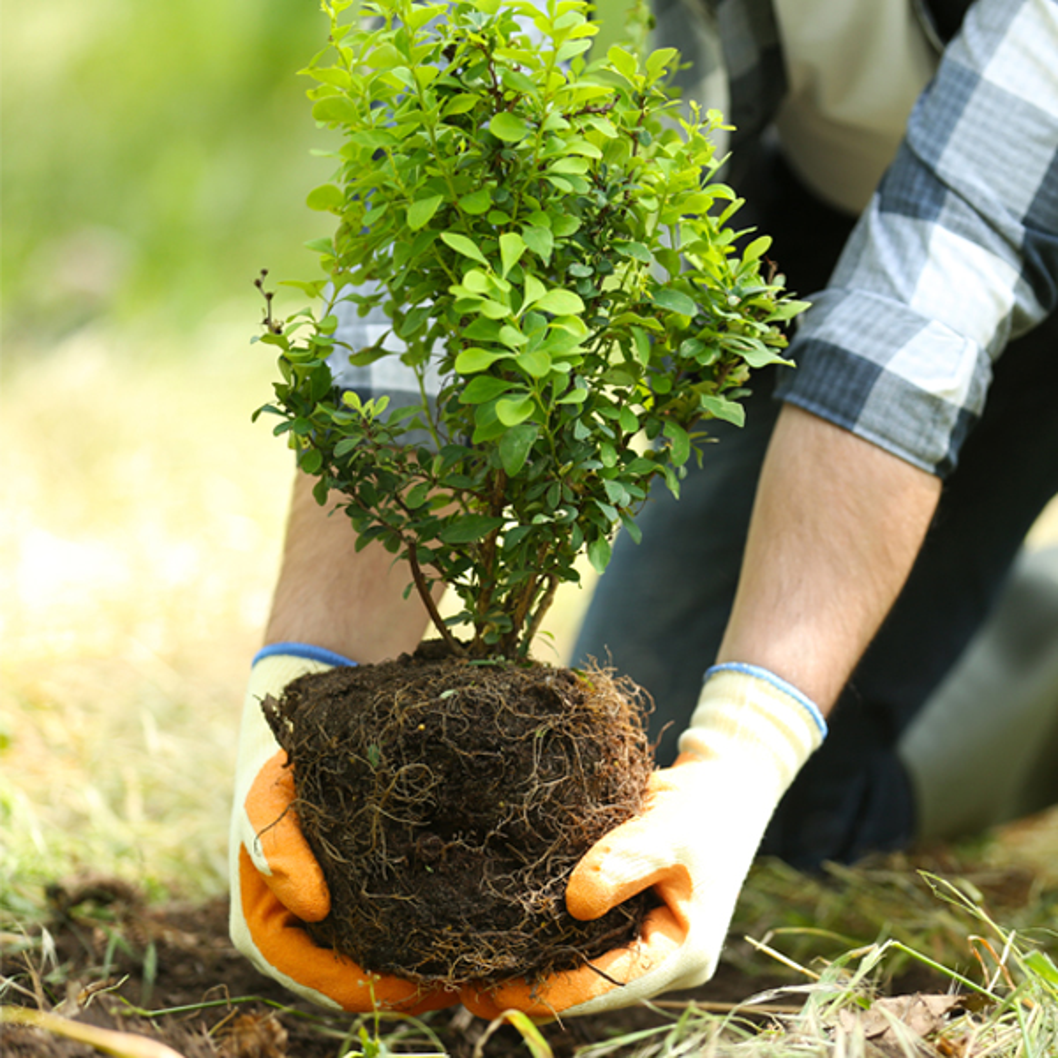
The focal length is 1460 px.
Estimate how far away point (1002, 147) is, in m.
0.935
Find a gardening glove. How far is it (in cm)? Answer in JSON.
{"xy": [290, 863], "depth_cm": 80.3}
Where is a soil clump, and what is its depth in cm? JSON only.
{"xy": [462, 810], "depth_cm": 78.4}
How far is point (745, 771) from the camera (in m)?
0.888
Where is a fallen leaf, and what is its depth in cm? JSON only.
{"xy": [901, 1014], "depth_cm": 79.1}
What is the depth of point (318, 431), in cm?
77.9
